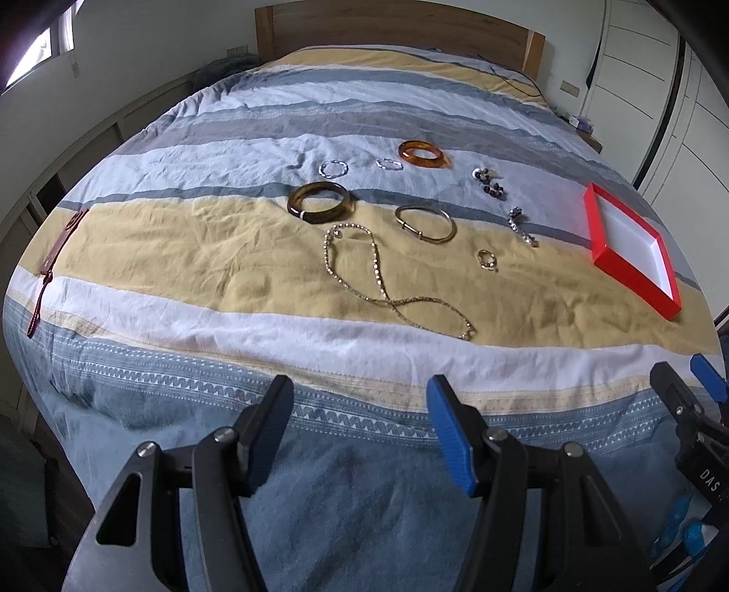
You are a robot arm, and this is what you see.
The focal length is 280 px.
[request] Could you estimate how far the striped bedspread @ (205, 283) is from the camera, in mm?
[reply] Looks like 248 mm.
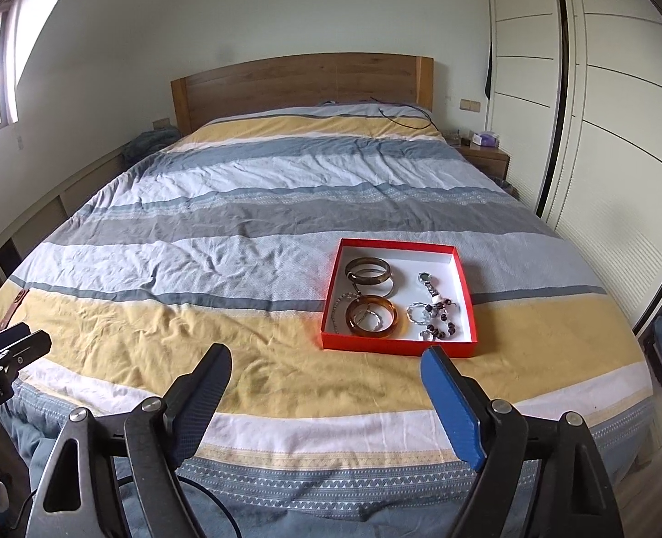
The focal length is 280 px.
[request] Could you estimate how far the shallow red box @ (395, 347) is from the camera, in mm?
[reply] Looks like 333 mm.
